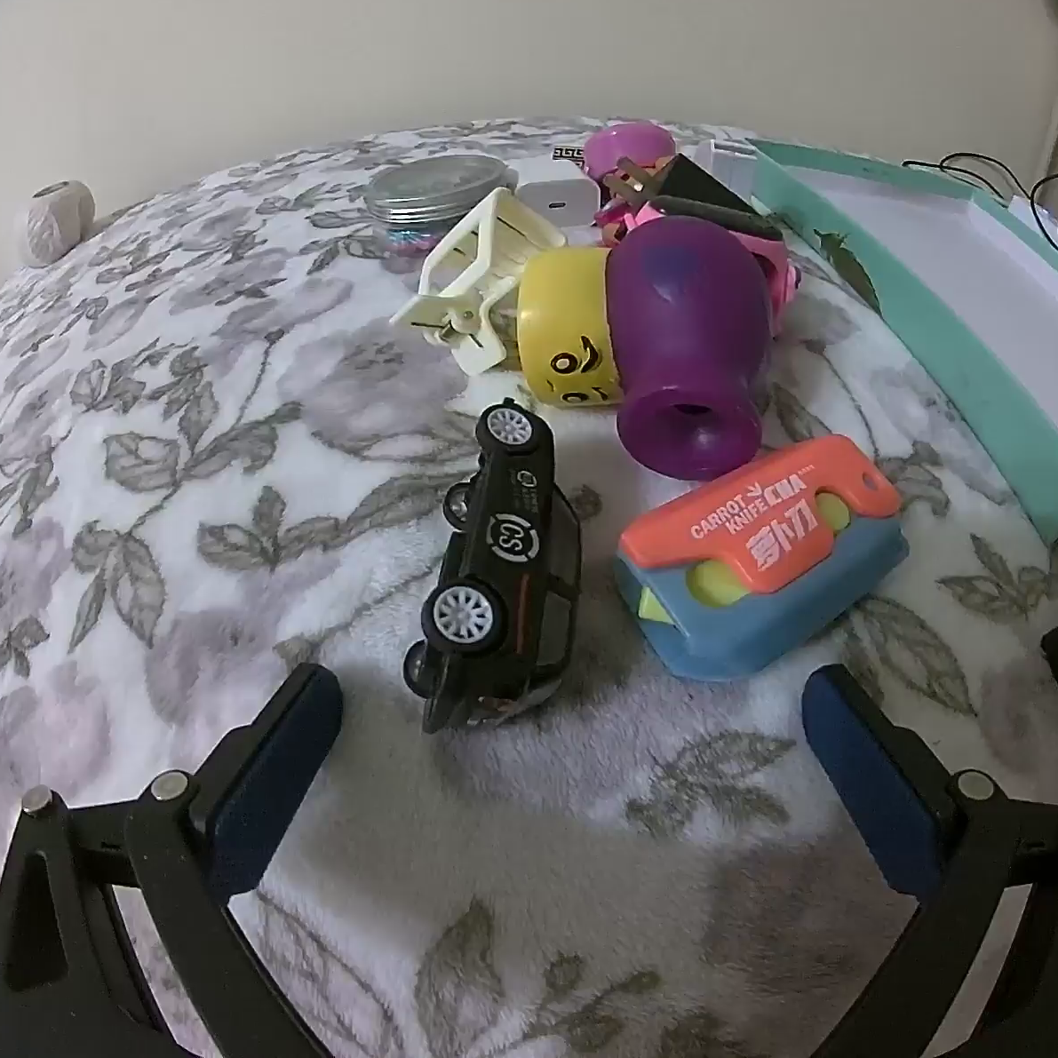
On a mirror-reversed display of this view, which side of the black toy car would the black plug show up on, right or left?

left

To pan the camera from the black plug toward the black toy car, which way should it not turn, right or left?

right

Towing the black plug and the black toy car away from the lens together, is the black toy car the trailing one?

yes

